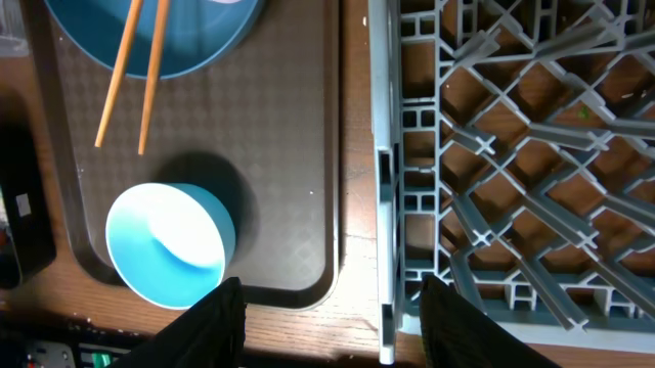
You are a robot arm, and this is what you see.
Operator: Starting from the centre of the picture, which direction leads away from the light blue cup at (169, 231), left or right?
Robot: right
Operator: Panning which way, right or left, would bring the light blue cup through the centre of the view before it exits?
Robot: left
